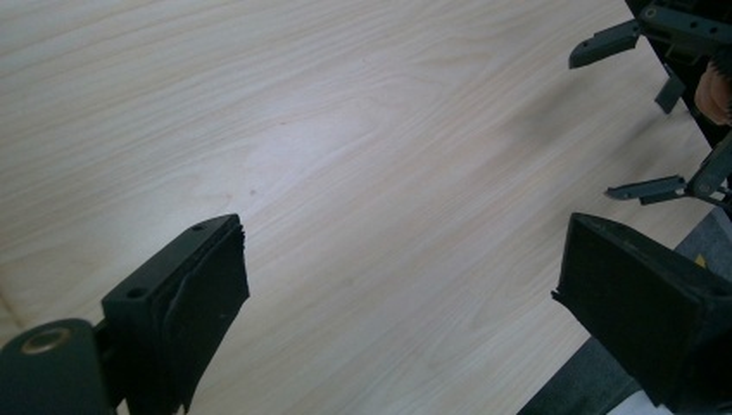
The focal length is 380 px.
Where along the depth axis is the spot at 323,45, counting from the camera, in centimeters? The spot at 323,45 sits about 26.7 centimeters away.
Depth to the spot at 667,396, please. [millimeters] The depth is 68 millimeters.
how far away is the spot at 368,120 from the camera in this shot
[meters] It's roughly 0.269 meters from the lens.
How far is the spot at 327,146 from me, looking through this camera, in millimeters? The camera is 256 millimeters from the spot at 327,146.
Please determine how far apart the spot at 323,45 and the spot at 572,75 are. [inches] It's about 9.0 inches.
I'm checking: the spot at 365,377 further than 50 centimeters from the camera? no
